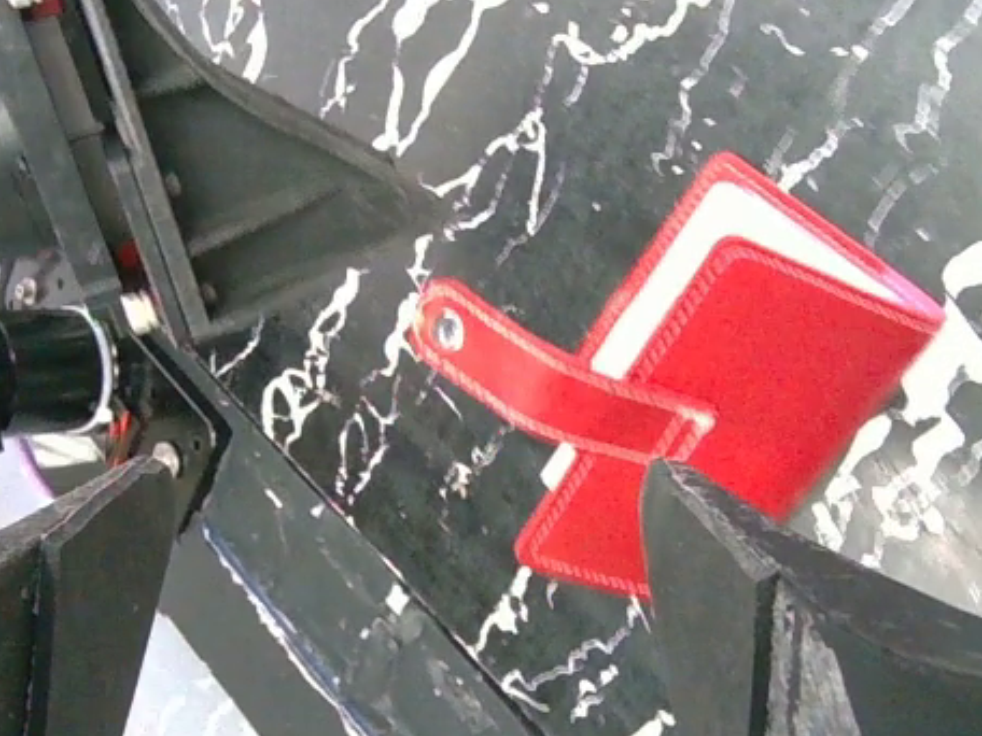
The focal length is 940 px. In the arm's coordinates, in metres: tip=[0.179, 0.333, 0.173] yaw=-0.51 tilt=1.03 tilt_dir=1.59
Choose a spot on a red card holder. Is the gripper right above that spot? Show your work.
Red card holder: at (782, 345)
Spot straight below the gripper: (687, 429)
Gap right in the picture ≈ 0.019 m
Gap up in the picture ≈ 0.021 m
Picture right, in the arm's axes = (cos(yaw), sin(yaw)) = (cos(-0.51), sin(-0.51)) = (0.873, -0.488)
Picture up, in the arm's axes = (-sin(yaw), cos(yaw)) = (0.488, 0.873)
Move = gap right × picture right + gap up × picture up = 0.019 × (0.873, -0.488) + 0.021 × (0.488, 0.873) = (0.027, 0.009) m
New position = tip + move = (0.179, 0.333) + (0.027, 0.009) = (0.206, 0.342) m
Distance to move = √(0.027² + 0.009²) = 0.028 m
Lined up (within 0.02 m)? 0.028 ≥ 0.02, so no
